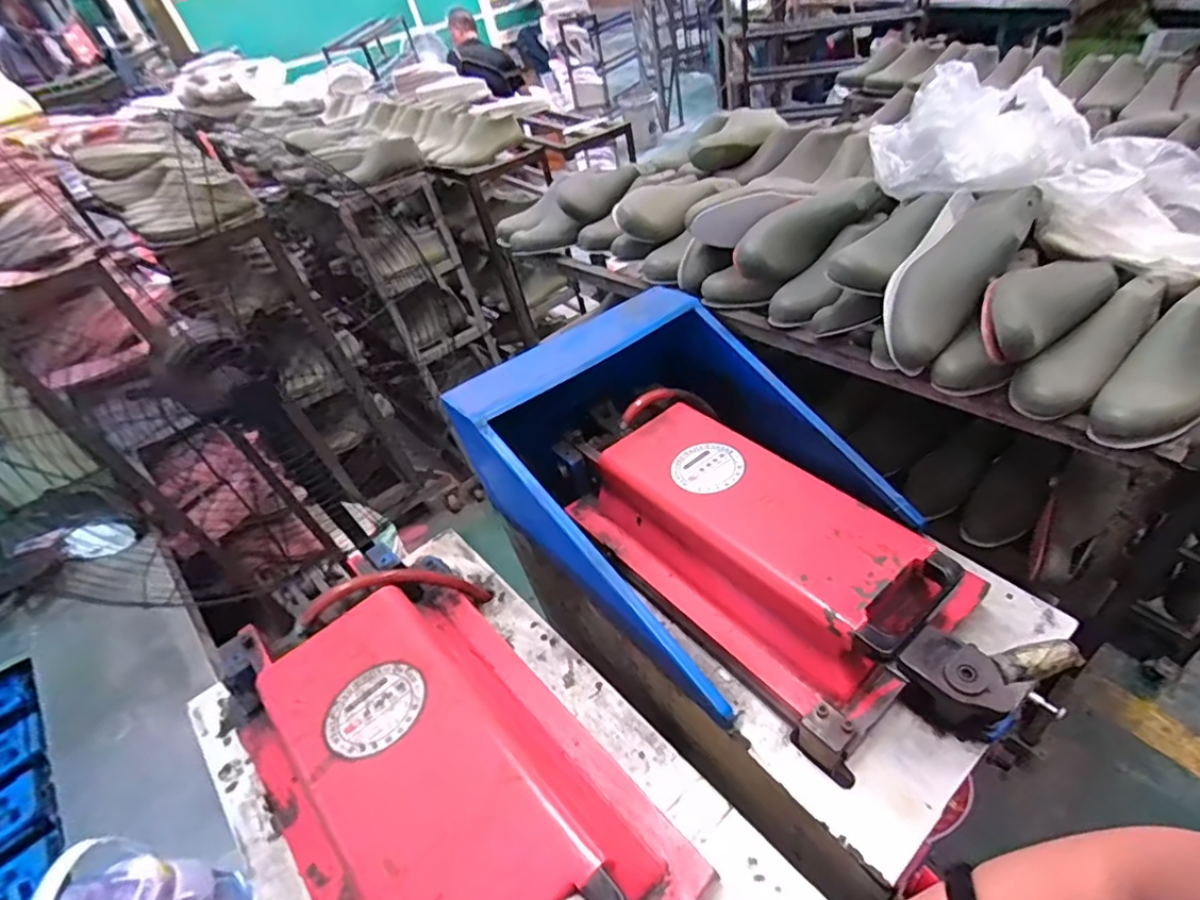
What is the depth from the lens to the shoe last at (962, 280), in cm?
73.6
